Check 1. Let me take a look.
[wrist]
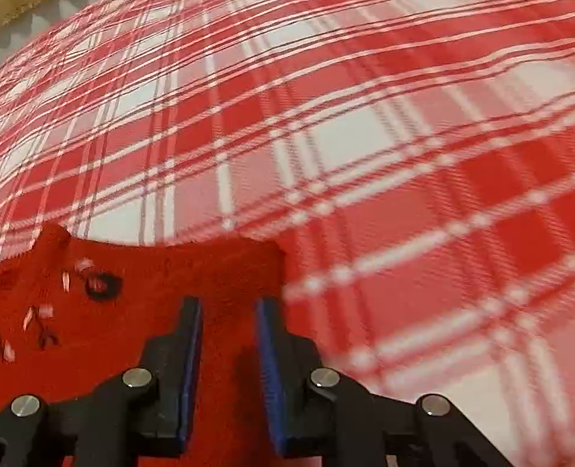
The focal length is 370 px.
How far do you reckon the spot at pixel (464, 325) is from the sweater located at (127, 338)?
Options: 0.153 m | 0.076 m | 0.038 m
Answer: 0.153 m
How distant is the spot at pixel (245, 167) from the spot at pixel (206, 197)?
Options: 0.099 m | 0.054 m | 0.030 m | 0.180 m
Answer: 0.030 m
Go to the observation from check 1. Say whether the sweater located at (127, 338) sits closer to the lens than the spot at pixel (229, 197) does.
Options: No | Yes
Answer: Yes
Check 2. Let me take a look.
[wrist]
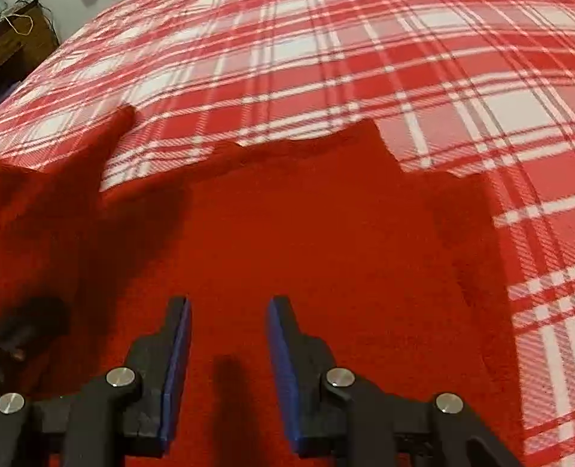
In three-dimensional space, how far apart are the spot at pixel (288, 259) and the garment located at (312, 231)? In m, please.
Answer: 0.019 m
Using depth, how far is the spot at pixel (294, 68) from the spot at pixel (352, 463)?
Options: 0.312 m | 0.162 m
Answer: 0.312 m
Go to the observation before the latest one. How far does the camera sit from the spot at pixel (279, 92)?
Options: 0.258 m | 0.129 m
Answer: 0.258 m
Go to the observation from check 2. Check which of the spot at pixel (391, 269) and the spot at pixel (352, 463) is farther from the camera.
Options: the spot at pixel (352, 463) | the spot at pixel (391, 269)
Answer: the spot at pixel (391, 269)
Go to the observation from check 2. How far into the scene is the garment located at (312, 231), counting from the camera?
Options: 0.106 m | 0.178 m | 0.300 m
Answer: 0.178 m
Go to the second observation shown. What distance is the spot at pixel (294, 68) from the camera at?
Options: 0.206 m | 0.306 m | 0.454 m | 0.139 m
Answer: 0.306 m
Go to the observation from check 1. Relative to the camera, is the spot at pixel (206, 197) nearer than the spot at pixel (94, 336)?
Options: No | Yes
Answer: No
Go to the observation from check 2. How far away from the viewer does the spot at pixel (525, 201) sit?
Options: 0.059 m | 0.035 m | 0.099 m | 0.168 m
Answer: 0.168 m
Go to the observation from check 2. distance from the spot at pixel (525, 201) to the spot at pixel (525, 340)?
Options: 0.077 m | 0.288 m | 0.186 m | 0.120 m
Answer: 0.077 m
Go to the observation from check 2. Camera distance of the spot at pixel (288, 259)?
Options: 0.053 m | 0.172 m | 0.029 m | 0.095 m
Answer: 0.172 m
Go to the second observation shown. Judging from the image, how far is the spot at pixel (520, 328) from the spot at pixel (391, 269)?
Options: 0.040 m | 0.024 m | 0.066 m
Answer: 0.066 m
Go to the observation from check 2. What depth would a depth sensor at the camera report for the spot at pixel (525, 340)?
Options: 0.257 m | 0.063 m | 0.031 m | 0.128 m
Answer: 0.128 m
